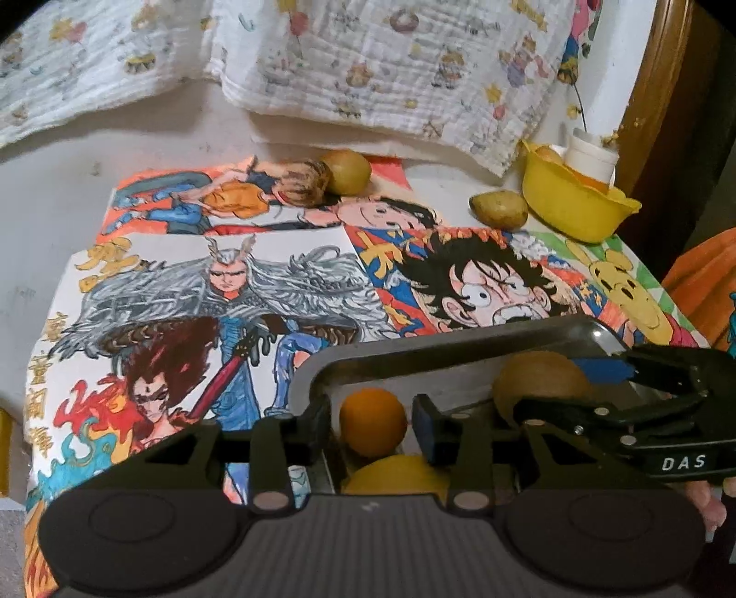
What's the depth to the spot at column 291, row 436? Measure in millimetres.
I'd estimate 106 millimetres.

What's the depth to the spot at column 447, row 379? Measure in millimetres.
I'd estimate 217 millimetres.

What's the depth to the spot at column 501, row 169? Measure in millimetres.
I'd estimate 484 millimetres.

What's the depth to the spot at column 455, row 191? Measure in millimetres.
I'd estimate 468 millimetres.

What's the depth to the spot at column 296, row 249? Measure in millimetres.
I'd estimate 282 millimetres.

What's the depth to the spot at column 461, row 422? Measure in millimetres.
I'd estimate 111 millimetres.

